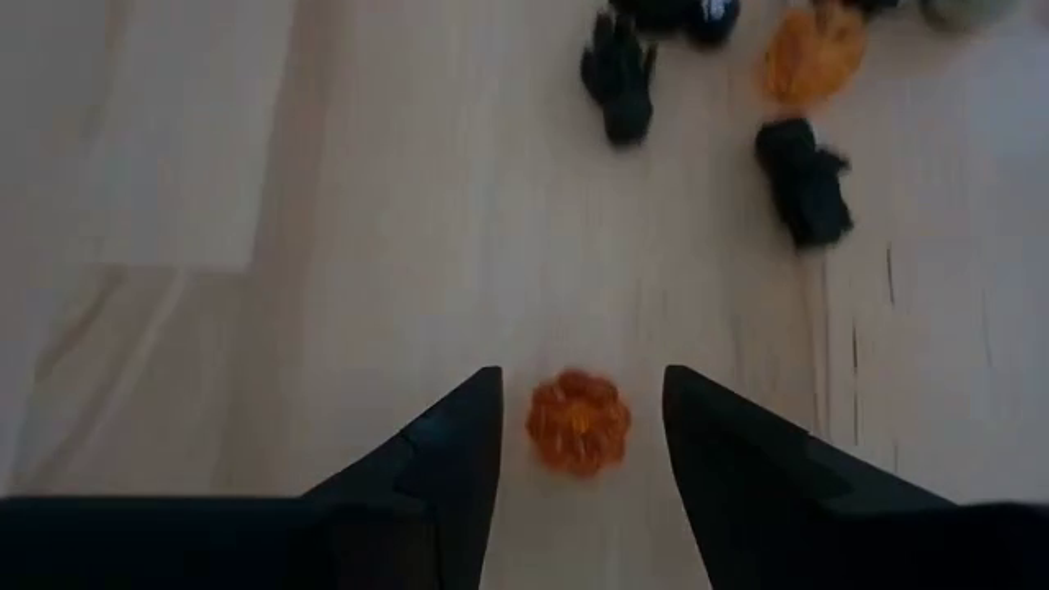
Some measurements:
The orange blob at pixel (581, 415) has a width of 21 millimetres.
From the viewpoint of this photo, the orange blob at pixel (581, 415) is 116 millimetres away.
